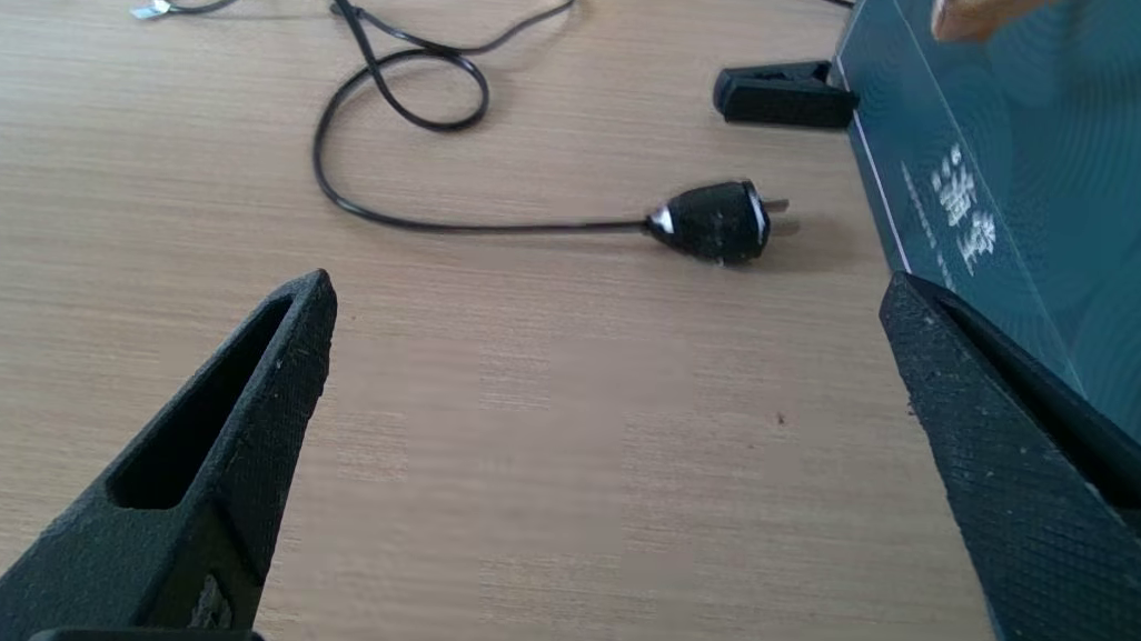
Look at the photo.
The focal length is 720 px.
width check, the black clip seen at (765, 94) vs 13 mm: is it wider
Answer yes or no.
yes
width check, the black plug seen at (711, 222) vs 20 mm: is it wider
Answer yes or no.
yes
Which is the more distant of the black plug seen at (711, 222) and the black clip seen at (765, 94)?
The black clip.
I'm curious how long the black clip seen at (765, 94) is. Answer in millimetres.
67 mm end to end.
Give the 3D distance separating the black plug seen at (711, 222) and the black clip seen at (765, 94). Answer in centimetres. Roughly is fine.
10 cm
